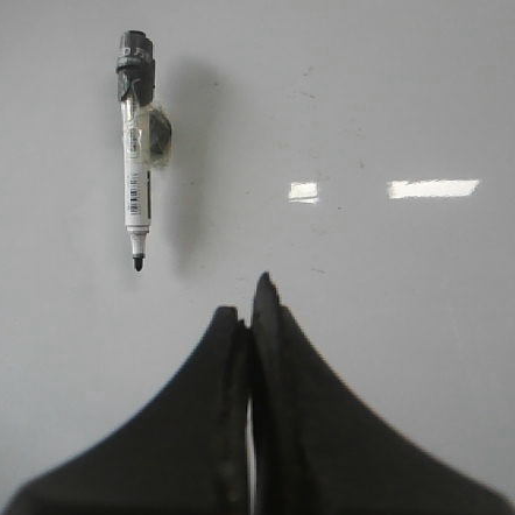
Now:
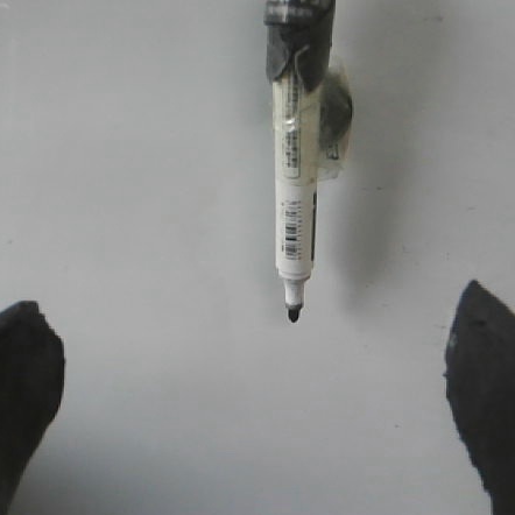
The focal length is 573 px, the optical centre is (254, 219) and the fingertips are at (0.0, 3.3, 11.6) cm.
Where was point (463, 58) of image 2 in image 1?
[231, 105]
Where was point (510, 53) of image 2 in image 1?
[256, 102]
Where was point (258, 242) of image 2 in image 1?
[114, 226]
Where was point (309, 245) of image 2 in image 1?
[146, 206]
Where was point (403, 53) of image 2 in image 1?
[198, 102]
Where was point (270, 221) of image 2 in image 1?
[121, 209]
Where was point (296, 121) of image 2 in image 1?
[134, 122]
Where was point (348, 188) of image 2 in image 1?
[173, 184]
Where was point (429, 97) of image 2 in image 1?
[216, 127]
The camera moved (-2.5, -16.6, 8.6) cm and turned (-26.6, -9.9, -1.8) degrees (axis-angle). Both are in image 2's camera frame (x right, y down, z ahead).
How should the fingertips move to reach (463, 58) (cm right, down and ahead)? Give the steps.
Same point in image 1: (231, 105)
Lens distortion: small
With the camera's turn undone = (231, 105) rotated by (26.6, 9.9, 1.8) degrees = (349, -229)
Shift in y = -229 − 58 = -287 px
Pixels from centre = -229 − 219 = -448 px
Depth = (focal length × move down − pixels from centre × move ahead) / shift = (573 × (-16.6) − (-448) × 8.6) / (-287) = (-9511.8 − (-3852.8)) / (-287) = -5659 / (-287) = 19.7 cm
Right of the camera = (x − centre x) × depth / focal length = (463 − 254) × 19.7 / 573 = 7.2 cm
Down from the camera = (y − centre y) × depth / focal length = (58 − 219) × 19.7 / 573 = -5.5 cm
Offset = (right, down, depth) − fingertips = (7.2, -5.5, 19.7) − (0.0, 3.3, 11.6) = (7.2, -8.8, 8.1) cm
Between the fingers? no
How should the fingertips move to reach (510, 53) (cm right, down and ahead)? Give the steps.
Same point in image 1: (256, 102)
Lens distortion: small
With the camera's turn undone = (256, 102) rotated by (26.6, 9.9, 1.8) degrees = (381, -236)
Shift in y = -236 − 53 = -289 px
Pixels from centre = -236 − 219 = -455 px
Depth = (focal length × move down − pixels from centre × move ahead) / shift = (573 × (-16.6) − (-455) × 8.6) / (-289) = (-9511.8 − (-3913)) / (-289) = -5598.8 / (-289) = 19.4 cm
Right of the camera = (x − centre x) × depth / focal length = (510 − 254) × 19.4 / 573 = 8.7 cm
Down from the camera = (y − centre y) × depth / focal length = (53 − 219) × 19.4 / 573 = -5.6 cm
Offset = (right, down, depth) − fingertips = (8.7, -5.6, 19.4) − (0.0, 3.3, 11.6) = (8.7, -8.9, 7.8) cm
Between the fingers? no
